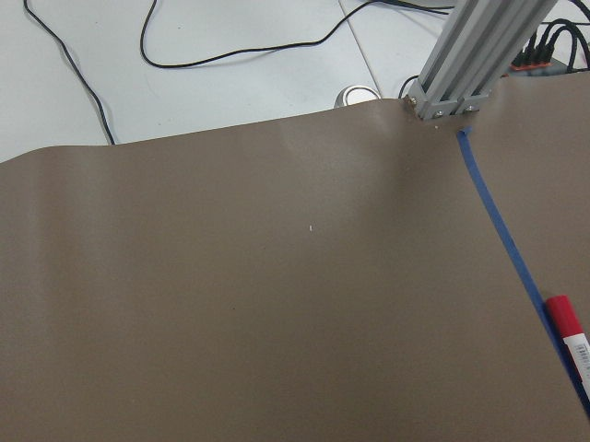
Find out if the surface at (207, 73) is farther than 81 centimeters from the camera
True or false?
false
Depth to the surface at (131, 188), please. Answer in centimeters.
approx. 34.5 centimeters
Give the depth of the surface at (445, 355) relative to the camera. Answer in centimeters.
approx. 31.8 centimeters
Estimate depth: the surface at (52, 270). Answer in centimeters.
approx. 31.1 centimeters
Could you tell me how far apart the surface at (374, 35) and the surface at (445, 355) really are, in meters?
approx. 0.456 meters
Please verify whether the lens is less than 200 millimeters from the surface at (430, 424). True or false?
false
